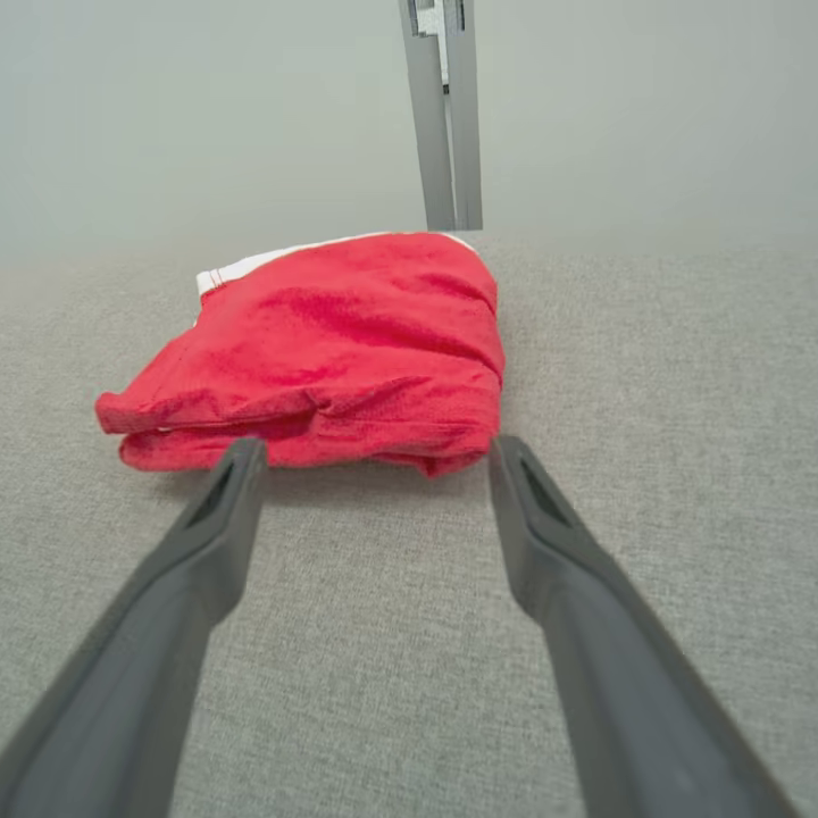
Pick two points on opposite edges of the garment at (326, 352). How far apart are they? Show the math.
Physical span: about 15.1 cm
Edges: (164, 349), (502, 356)
Apparent span = sqrt((502 - 164)^2 + (356 - 349)^2) = 338 px
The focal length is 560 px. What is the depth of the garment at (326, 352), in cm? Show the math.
Depth = focal length * physical span / apparent span = 560 * 15.1 / 338 = 25.0 cm
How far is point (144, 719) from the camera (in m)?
0.060
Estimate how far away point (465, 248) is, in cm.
28.5
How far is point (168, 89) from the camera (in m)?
0.754
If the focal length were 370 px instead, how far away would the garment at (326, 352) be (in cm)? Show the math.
Depth = focal length * physical span / apparent span = 370 * 15.1 / 338 = 16.5 cm
